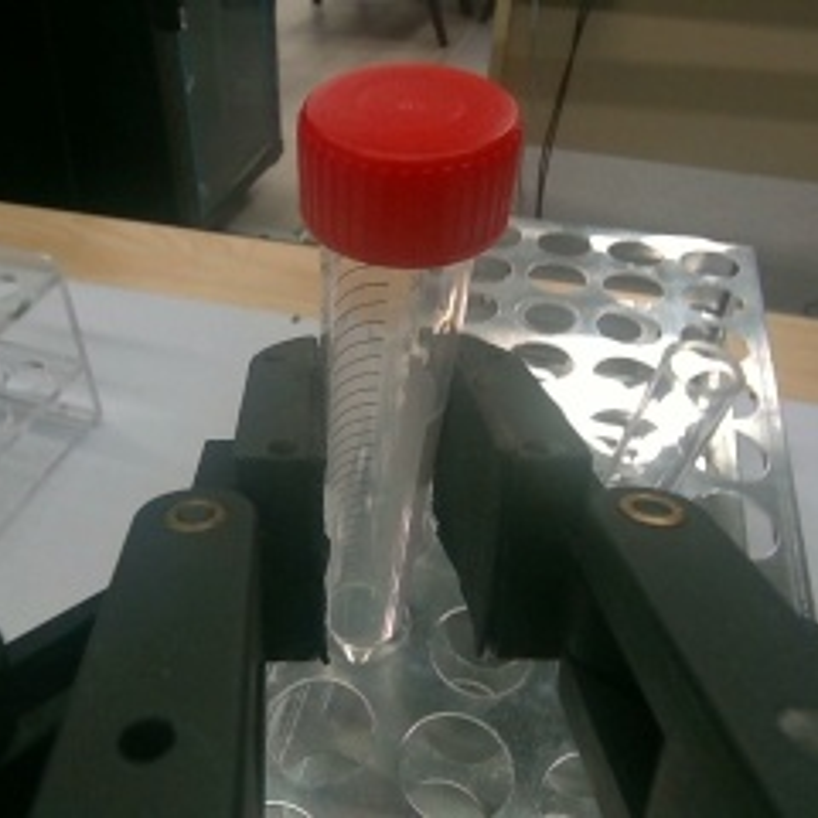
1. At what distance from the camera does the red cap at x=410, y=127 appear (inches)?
About 2.3 inches from the camera.
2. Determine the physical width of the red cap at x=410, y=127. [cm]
I'd estimate 1.8 centimeters.
